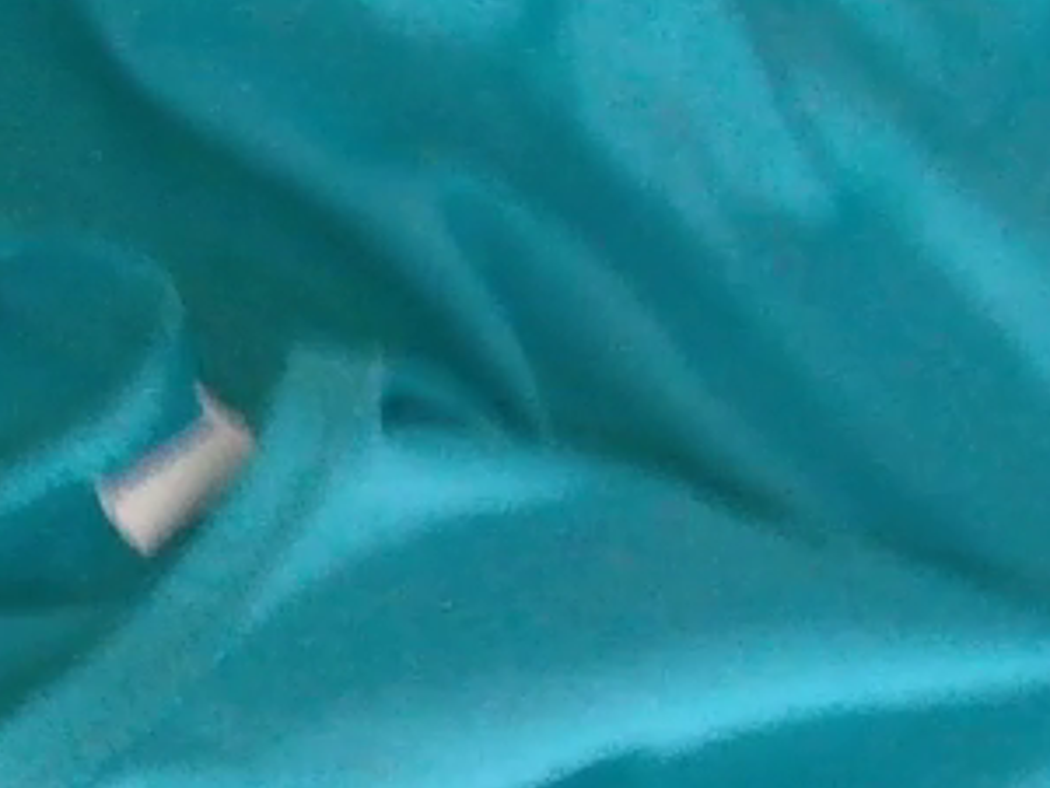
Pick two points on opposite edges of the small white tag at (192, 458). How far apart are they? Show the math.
Actual span ≈ 2.6 cm
Endpoints: (119, 527), (237, 417)
Apparent span = sqrt((237 - 119)^2 + (527 - 417)^2) = 161 px
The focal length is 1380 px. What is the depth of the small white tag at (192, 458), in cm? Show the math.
Depth = focal length * actual span / apparent span = 1380 * 2.6 / 161 = 22.3 cm
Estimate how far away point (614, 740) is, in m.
0.264
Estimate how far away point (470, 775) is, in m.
0.248
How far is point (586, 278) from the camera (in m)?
0.275
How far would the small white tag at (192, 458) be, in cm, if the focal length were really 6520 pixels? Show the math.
Depth = focal length * actual span / apparent span = 6520 * 2.6 / 161 = 105.3 cm
